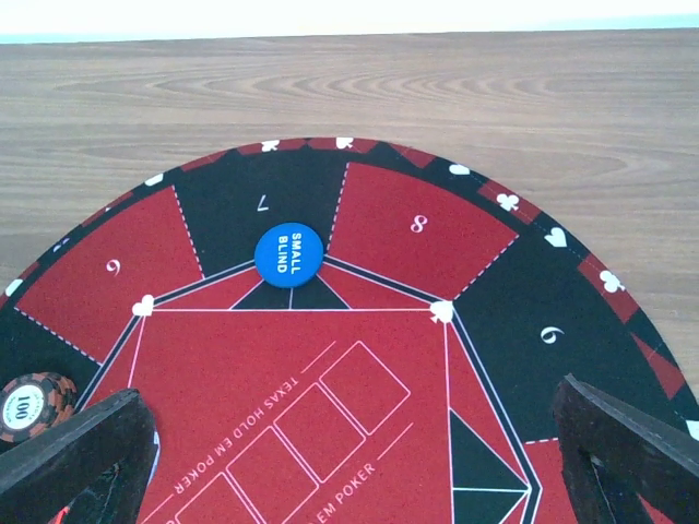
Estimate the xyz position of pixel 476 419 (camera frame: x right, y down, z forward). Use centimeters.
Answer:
(7.3, 9.1, 24.7)

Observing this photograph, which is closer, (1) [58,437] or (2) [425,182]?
(1) [58,437]

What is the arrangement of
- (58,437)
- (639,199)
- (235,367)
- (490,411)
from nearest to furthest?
1. (58,437)
2. (490,411)
3. (235,367)
4. (639,199)

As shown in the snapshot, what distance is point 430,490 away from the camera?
0.774 feet

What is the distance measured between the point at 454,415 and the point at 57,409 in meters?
0.243

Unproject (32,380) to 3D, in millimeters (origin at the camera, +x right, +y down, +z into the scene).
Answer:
(-201, 74, 266)

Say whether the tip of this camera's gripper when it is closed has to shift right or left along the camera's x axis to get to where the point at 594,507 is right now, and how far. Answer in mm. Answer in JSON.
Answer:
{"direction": "right", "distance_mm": 46}

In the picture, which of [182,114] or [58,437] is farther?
[182,114]

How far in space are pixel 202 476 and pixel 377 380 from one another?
0.118 m

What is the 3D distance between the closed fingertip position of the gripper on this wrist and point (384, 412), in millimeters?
169

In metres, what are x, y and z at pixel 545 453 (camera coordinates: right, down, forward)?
(0.109, 0.106, 0.237)

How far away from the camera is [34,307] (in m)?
0.305

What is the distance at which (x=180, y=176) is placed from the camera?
1.112 ft

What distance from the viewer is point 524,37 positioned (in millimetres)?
363

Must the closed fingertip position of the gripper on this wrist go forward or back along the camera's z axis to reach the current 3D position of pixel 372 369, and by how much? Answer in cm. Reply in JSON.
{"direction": "forward", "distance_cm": 16.9}

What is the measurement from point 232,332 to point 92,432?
0.697ft

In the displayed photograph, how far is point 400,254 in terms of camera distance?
293 millimetres

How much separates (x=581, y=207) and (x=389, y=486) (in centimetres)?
22.2

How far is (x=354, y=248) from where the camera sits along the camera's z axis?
298mm

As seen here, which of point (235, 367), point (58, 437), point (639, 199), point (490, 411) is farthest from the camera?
point (639, 199)

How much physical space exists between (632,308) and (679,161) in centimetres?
12.4

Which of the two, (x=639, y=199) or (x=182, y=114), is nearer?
(x=639, y=199)

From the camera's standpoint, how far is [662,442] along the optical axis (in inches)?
2.59

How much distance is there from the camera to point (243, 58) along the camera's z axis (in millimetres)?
387

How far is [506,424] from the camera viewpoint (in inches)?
9.64

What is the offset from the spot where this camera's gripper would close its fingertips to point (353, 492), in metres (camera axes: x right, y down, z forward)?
(0.001, 0.096, 0.143)
